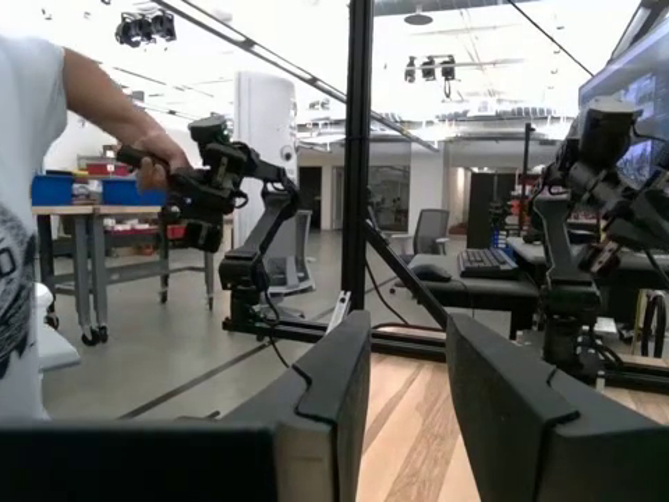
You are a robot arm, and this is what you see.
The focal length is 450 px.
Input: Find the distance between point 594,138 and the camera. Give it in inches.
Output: 21.8
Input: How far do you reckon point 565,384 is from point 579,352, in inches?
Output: 29.3
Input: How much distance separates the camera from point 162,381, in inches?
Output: 108.2
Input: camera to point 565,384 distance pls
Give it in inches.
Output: 2.6
